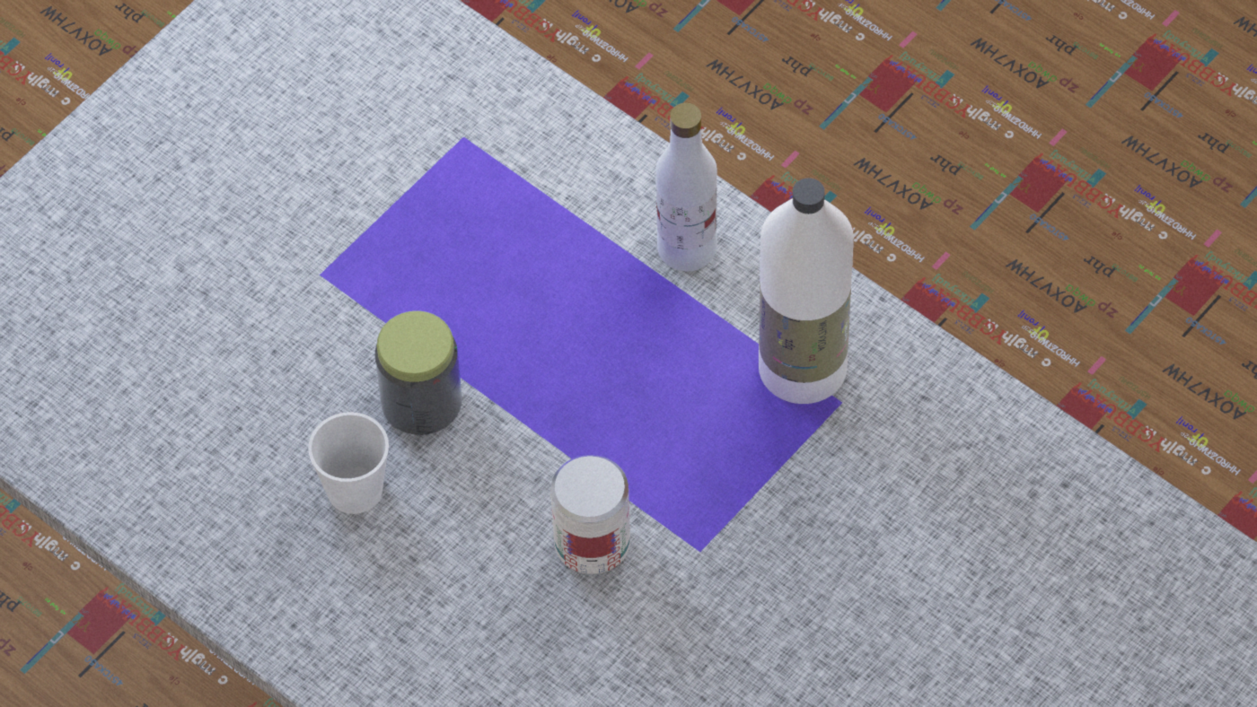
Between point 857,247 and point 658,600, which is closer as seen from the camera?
point 658,600

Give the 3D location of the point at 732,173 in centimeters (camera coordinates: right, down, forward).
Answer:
(12.9, -22.3, 527.2)

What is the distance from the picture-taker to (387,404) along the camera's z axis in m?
4.156

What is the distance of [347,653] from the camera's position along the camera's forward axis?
4060 mm

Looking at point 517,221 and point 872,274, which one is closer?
point 517,221

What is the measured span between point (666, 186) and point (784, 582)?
0.408m

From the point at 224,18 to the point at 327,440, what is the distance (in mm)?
568

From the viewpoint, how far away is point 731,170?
5274 mm

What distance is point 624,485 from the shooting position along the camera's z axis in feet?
13.204

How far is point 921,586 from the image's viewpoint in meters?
4.087

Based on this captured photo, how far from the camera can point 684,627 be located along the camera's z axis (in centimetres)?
406.8

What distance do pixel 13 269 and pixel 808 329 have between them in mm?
825

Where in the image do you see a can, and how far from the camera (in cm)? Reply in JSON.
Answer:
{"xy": [591, 514], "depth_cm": 400.9}

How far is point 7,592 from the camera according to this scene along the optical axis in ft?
16.336

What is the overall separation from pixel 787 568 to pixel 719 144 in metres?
1.284

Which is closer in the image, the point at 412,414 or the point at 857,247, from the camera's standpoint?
the point at 412,414

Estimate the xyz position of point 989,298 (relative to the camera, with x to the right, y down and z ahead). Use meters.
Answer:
(0.439, -0.067, 5.169)

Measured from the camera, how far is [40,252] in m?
4.306
